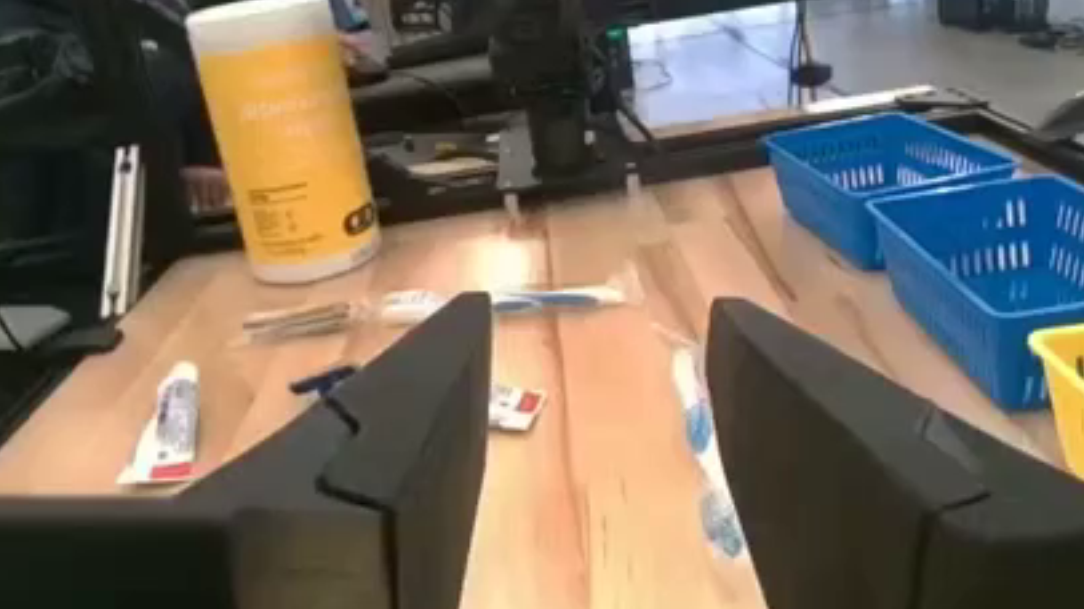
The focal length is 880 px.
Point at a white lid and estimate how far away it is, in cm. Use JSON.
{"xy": [230, 28], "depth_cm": 62.0}
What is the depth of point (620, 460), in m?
0.41
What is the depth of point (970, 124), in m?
0.75
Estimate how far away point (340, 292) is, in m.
0.65
